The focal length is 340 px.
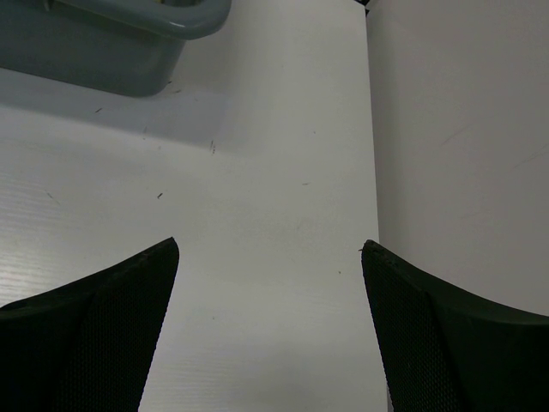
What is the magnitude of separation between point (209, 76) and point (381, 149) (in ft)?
0.895

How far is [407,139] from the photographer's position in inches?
19.02

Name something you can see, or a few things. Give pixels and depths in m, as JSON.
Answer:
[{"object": "bin", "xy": [129, 43], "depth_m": 0.266}]

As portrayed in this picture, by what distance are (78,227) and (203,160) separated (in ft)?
0.442

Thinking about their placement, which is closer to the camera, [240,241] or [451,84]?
[240,241]

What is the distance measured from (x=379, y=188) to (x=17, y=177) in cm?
42.2

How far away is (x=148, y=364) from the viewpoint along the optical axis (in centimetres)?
11.9

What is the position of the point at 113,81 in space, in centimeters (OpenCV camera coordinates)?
(-16.1, -11.7, 31.8)

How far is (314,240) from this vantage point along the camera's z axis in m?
0.395

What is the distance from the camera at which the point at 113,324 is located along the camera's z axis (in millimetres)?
93

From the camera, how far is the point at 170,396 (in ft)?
0.926

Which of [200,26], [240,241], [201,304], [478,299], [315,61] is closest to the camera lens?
[478,299]

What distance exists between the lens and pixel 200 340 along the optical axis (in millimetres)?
307

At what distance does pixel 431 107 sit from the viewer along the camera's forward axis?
448 millimetres

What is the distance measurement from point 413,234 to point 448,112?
16.0cm

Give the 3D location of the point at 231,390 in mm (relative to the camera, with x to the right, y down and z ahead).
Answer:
(-47, 170, 305)

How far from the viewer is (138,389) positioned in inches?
4.34

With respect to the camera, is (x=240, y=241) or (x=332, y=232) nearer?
(x=240, y=241)
